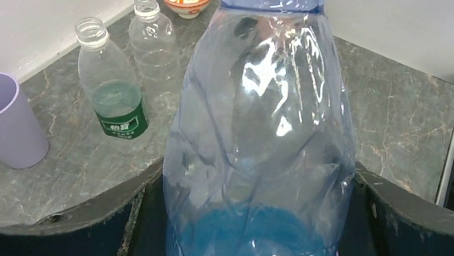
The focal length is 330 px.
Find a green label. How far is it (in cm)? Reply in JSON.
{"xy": [127, 126], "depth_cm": 45.0}
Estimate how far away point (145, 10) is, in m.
0.423
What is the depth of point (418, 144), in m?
0.573
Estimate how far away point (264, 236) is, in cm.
8.1
